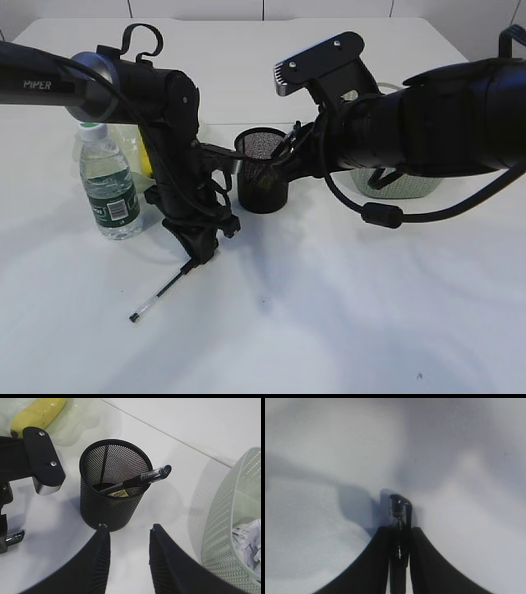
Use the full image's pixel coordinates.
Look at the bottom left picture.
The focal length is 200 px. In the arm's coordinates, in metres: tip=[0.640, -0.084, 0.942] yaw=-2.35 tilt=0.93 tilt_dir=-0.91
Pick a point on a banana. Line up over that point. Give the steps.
Banana: at (38, 412)
Where the gripper would land: (105, 566)
Gap right in the image ≈ -0.119 m
Gap up in the image ≈ 0.232 m
Image right, in the arm's axes = (cos(yaw), sin(yaw)) = (cos(-2.35), sin(-2.35)) = (-0.703, -0.711)
Image up, in the arm's axes = (-sin(yaw), cos(yaw)) = (0.711, -0.703)
Move = gap right · image right + gap up · image up = -0.119 · (-0.703, -0.711) + 0.232 · (0.711, -0.703) = (0.249, -0.078) m
Target = tip + move = (0.640, -0.084) + (0.249, -0.078) = (0.889, -0.162) m
Length of the move = √(0.249² + (-0.078)²) = 0.261 m
Lined up already (within 0.02 m)? 0.261 ≥ 0.02, so no
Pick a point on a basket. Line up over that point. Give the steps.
Basket: at (226, 516)
Where the gripper would land: (105, 566)
Gap right in the image ≈ 0.137 m
Gap up in the image ≈ 0.048 m
Image right, in the arm's axes = (cos(yaw), sin(yaw)) = (cos(-2.35), sin(-2.35)) = (-0.703, -0.711)
Image up, in the arm's axes = (-sin(yaw), cos(yaw)) = (0.711, -0.703)
Move = gap right · image right + gap up · image up = 0.137 · (-0.703, -0.711) + 0.048 · (0.711, -0.703) = (-0.062, -0.131) m
Target = tip + move = (0.640, -0.084) + (-0.062, -0.131) = (0.578, -0.215) m
Length of the move = √((-0.062)² + (-0.131)²) = 0.145 m
Lined up already (within 0.02 m)? 0.145 ≥ 0.02, so no
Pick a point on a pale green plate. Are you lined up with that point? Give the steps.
Pale green plate: at (78, 422)
Where the gripper would land: (105, 566)
Gap right in the image ≈ -0.061 m
Gap up in the image ≈ 0.258 m
Image right, in the arm's axes = (cos(yaw), sin(yaw)) = (cos(-2.35), sin(-2.35)) = (-0.703, -0.711)
Image up, in the arm's axes = (-sin(yaw), cos(yaw)) = (0.711, -0.703)
Move = gap right · image right + gap up · image up = -0.061 · (-0.703, -0.711) + 0.258 · (0.711, -0.703) = (0.226, -0.138) m
Target = tip + move = (0.640, -0.084) + (0.226, -0.138) = (0.866, -0.222) m
Length of the move = √(0.226² + (-0.138)²) = 0.265 m
Lined up (within 0.02 m)? 0.265 ≥ 0.02, so no
